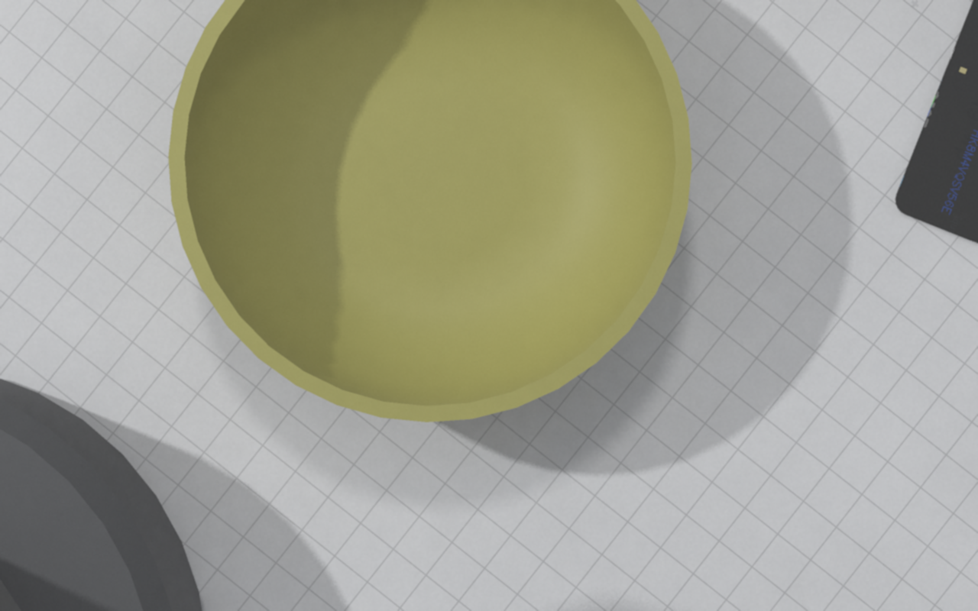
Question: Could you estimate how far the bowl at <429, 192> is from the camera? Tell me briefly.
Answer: Roughly 332 mm.

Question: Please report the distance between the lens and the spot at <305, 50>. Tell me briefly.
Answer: Close to 327 mm.

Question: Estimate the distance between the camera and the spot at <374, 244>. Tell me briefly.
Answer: That's 331 mm.

